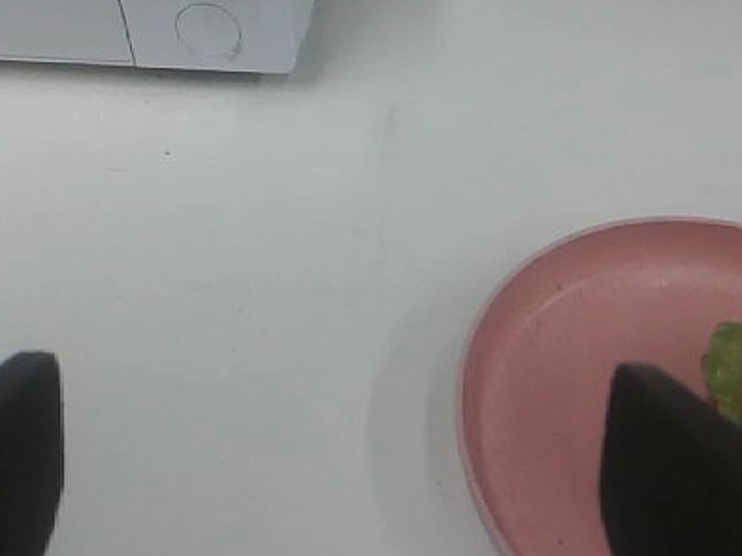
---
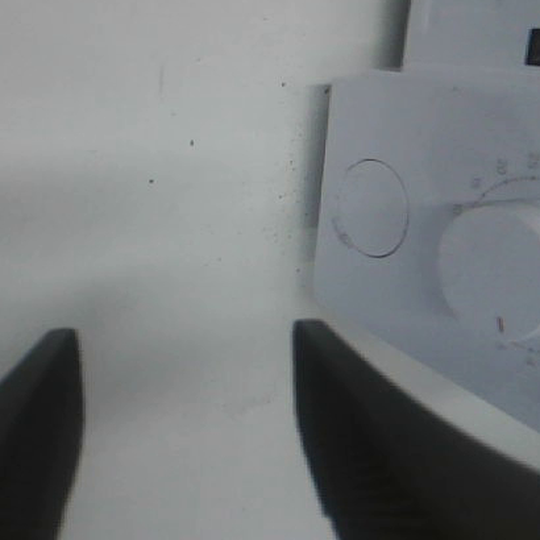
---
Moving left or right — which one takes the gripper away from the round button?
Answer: Left.
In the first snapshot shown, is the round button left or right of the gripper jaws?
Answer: Left.
